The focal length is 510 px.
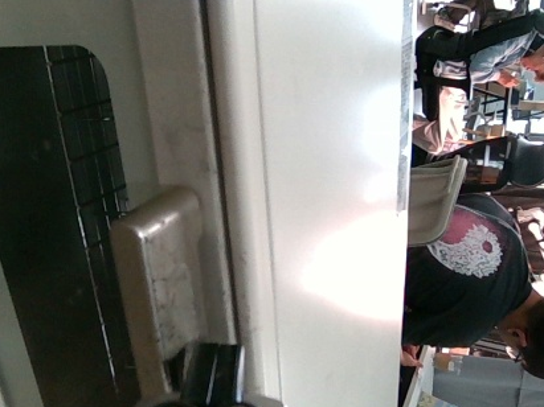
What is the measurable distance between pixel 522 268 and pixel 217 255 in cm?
155.7

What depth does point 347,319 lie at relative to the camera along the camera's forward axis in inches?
9.89

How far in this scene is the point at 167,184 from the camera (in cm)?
15.5

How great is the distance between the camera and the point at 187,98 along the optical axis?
138mm

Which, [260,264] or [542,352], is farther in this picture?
[542,352]

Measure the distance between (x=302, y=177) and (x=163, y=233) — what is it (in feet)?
0.195

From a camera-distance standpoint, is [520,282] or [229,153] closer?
[229,153]

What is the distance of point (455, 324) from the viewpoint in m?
1.448

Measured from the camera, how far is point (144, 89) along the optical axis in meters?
0.146

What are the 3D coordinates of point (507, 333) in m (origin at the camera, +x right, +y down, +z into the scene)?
(0.693, 0.384, 1.524)

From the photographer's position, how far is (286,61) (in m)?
0.154

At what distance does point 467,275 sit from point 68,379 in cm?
131.0

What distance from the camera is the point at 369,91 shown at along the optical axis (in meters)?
0.228

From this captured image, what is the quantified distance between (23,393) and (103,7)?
232 mm

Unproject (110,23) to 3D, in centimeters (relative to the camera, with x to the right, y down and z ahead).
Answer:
(-4.6, -5.2, 14.3)

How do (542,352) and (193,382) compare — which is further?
(542,352)

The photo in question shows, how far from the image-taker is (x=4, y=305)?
0.848 ft

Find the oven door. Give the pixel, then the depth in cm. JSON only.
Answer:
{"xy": [28, 217], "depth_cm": 25.0}
